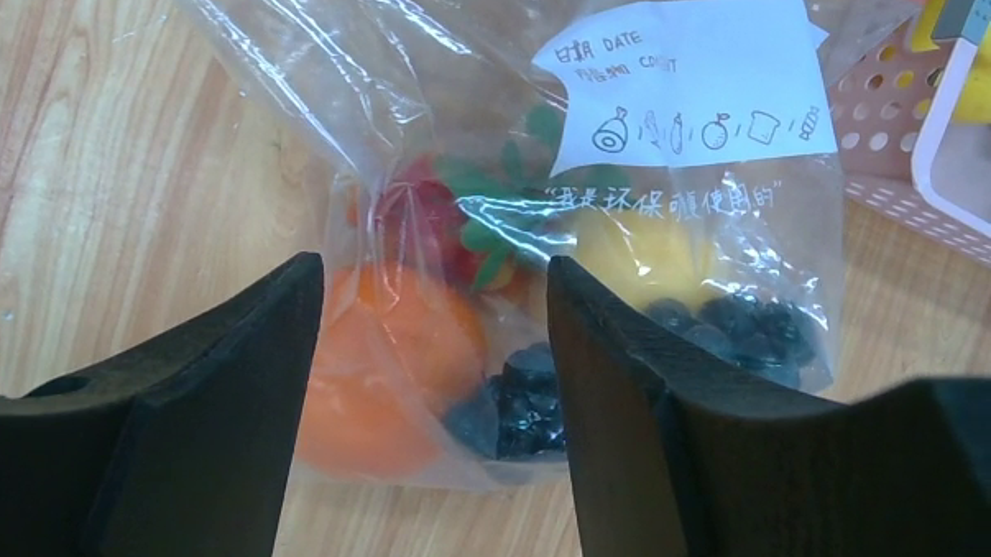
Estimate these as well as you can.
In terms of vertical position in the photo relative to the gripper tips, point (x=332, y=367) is further down.
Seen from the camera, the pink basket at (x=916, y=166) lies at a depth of 252mm.
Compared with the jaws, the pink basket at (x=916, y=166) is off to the right.
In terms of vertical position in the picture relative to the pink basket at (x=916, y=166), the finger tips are further down.
